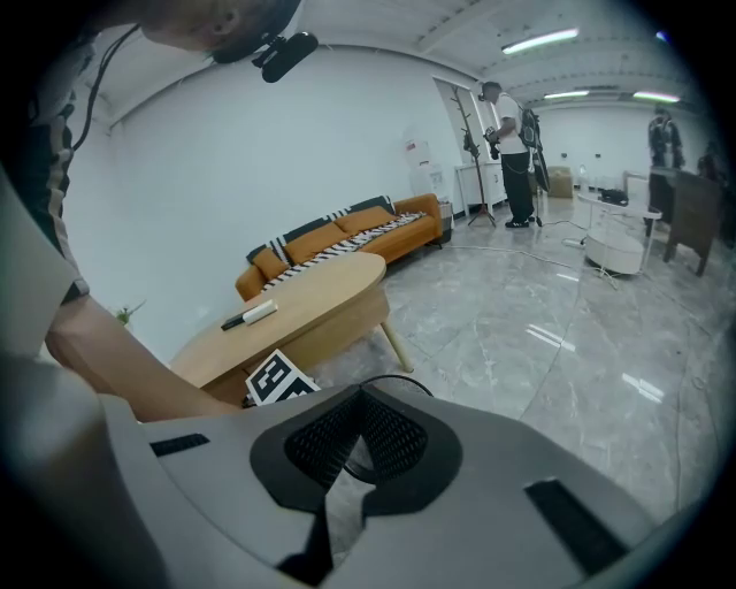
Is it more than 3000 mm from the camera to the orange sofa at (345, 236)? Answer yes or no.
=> no
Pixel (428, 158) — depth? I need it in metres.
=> 1.589 m
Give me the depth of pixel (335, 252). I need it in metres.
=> 1.208 m
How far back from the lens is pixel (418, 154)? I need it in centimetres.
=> 157.6 cm
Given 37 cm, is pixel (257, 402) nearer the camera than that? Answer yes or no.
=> yes
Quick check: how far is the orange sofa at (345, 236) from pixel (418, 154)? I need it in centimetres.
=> 136.4 cm
